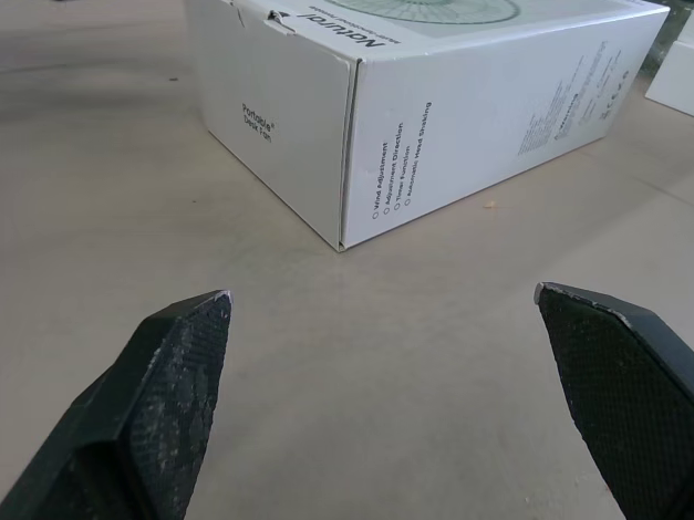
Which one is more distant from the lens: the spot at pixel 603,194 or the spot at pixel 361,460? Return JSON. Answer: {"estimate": "spot at pixel 603,194"}
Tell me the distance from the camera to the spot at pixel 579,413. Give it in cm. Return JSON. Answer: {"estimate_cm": 8.3}
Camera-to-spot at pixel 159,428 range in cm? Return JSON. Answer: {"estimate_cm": 6.3}
